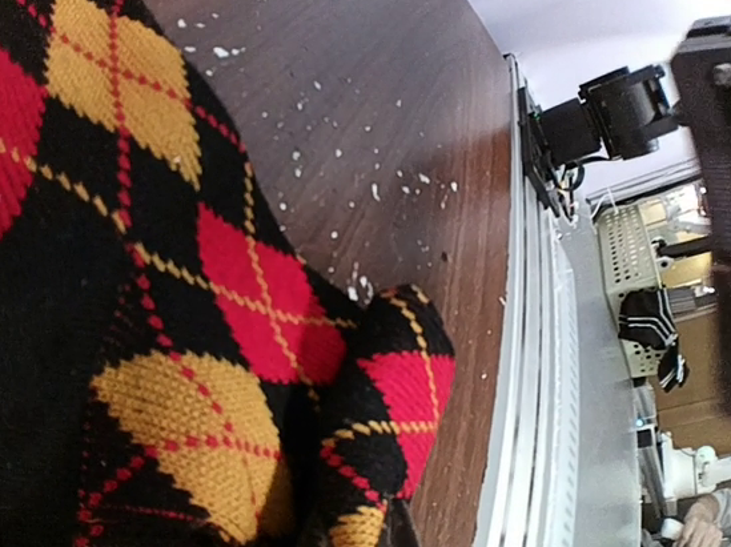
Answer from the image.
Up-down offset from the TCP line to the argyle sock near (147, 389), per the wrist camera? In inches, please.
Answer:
1.7 up
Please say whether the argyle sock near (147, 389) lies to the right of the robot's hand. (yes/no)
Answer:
No.
